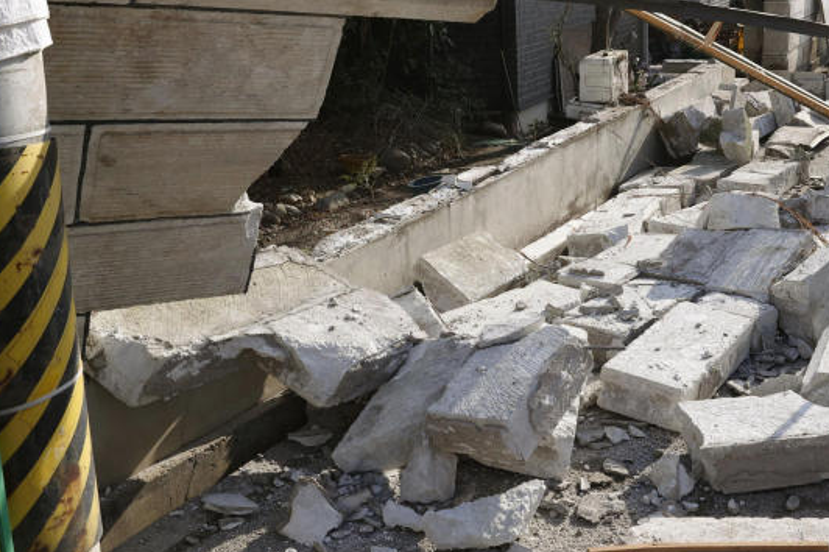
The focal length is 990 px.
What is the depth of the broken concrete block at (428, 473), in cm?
414.6
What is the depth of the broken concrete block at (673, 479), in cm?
411.7
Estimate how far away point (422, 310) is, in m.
5.434
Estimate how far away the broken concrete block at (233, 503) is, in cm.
420.7
